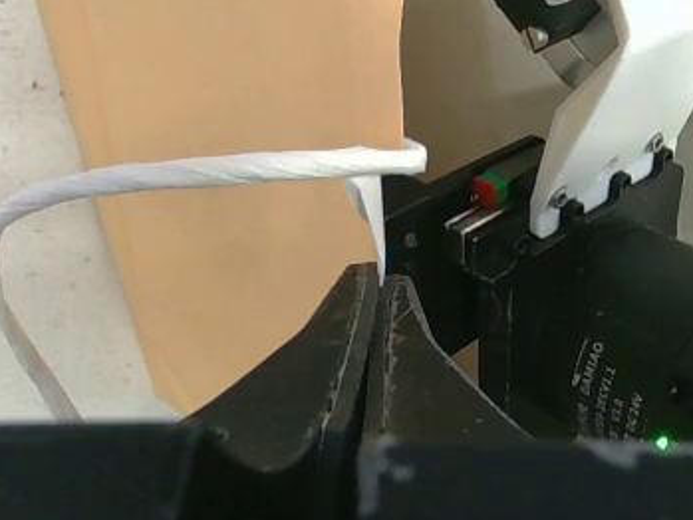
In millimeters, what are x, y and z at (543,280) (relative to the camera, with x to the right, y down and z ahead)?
(47, 5, 184)

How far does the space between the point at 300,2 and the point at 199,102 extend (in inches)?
2.35

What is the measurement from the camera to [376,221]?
0.523 feet

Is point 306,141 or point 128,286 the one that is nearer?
point 306,141

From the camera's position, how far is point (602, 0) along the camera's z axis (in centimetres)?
15.0

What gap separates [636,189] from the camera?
19.5cm

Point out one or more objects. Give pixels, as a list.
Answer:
- white twisted-paper handle (151,179)

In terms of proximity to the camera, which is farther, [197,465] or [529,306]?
[529,306]

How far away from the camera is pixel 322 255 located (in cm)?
18.7

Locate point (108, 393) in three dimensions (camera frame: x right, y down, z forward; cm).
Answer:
(-11.0, 6.2, 37.8)

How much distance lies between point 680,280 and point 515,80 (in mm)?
142

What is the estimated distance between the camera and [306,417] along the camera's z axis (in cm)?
8.1

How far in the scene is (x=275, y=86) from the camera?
18.5 cm

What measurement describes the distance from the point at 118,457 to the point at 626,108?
15.3cm

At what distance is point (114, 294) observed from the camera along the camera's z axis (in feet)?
1.22

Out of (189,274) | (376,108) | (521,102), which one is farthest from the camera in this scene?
(521,102)

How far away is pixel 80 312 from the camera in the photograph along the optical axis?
1.198ft

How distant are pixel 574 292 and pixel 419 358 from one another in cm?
9.8
